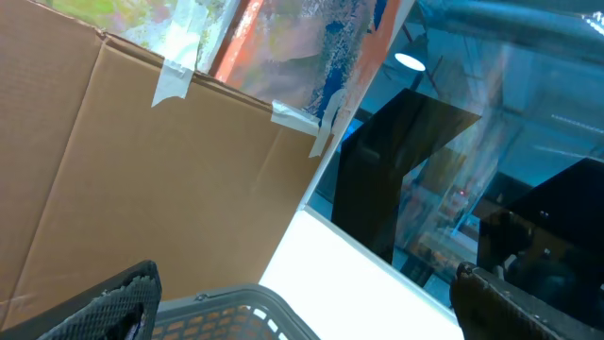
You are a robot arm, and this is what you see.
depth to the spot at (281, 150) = 73.0 centimeters
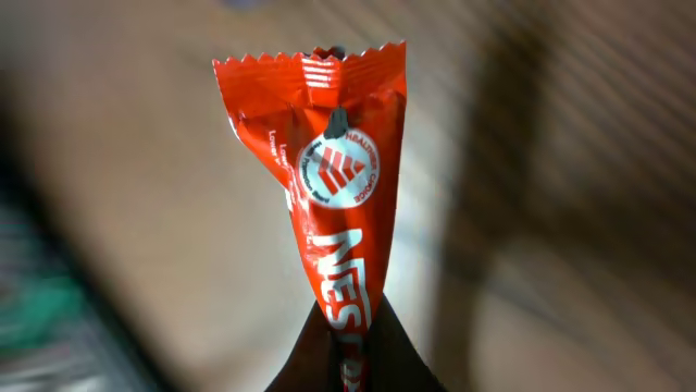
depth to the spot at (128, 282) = 21.1 centimeters
